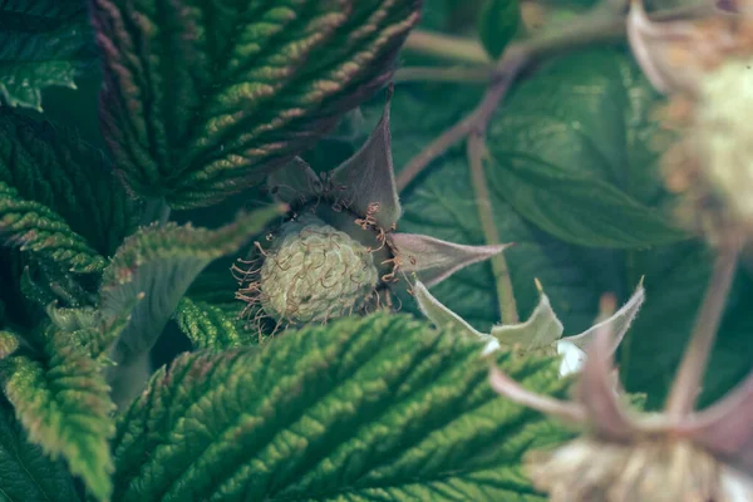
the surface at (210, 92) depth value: 12.5 cm.
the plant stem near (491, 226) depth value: 15.3 cm.
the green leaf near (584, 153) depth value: 16.4 cm.
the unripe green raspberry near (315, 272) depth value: 13.1 cm.
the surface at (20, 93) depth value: 12.5 cm.
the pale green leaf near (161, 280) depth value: 12.3 cm.
